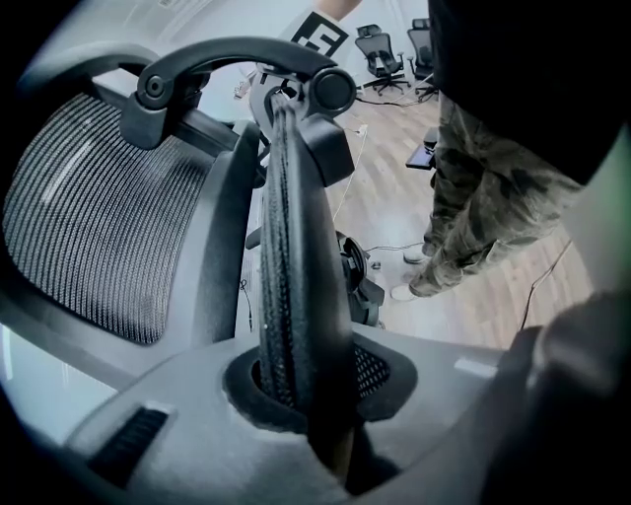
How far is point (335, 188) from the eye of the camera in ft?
4.506

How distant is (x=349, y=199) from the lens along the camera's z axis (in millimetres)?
1257

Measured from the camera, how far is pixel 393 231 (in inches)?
39.13

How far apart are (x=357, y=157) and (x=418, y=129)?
31.10 inches

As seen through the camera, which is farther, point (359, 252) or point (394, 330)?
point (394, 330)

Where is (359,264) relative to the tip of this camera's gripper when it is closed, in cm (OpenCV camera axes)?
(10.7, -1.8, 27.5)

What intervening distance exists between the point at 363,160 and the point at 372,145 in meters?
0.251

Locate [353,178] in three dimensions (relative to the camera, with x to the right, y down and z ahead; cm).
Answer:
(35.8, -70.6, 131.7)

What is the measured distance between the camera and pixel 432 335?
67.8 centimetres

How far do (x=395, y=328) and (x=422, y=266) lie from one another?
42.9 centimetres

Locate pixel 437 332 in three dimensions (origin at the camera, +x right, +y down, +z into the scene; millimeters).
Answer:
(717, 482, 672)

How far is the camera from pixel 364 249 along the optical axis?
41.71 inches

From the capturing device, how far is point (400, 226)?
0.980 m

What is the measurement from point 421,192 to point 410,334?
3.347 feet

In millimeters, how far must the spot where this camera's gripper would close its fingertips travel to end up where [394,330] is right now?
942

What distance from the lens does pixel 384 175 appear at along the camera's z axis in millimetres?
1172

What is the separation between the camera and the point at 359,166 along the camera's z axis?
1334 millimetres

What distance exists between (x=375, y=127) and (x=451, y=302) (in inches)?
77.12

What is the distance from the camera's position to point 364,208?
3.819 ft

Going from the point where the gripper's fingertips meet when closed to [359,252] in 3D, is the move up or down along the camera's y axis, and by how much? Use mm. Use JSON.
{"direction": "up", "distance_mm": 52}

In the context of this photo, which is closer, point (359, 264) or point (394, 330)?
point (359, 264)

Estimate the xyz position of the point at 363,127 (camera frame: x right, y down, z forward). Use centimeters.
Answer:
(59.6, -156.6, 151.1)

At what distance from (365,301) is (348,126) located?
2219 millimetres
